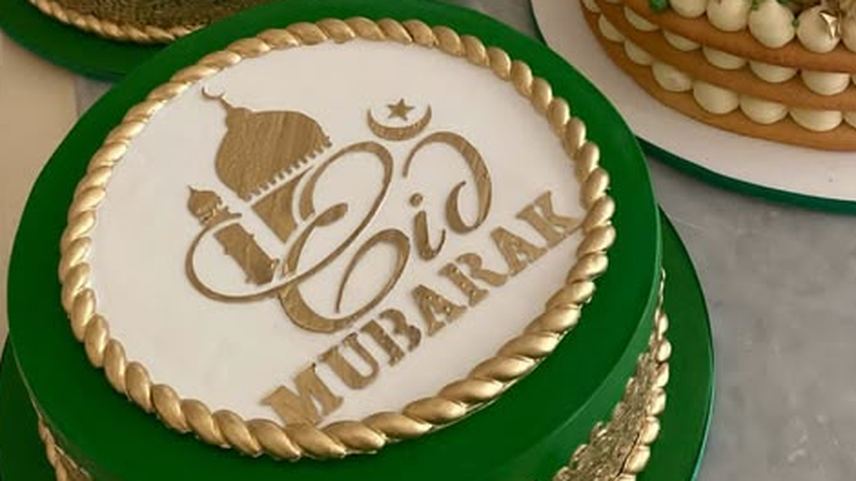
- For this image, determine the depth of the green cake drum at pixel (350, 325).
- That's 28.9 inches.
